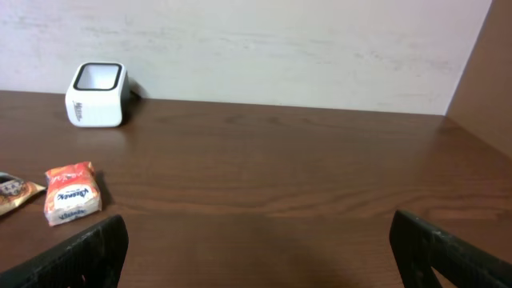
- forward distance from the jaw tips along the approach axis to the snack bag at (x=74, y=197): 15.7 cm
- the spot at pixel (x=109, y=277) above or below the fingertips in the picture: below
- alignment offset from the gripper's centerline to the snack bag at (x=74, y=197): 19.7 cm to the left / 9.9 cm down
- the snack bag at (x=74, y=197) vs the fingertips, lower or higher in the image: higher
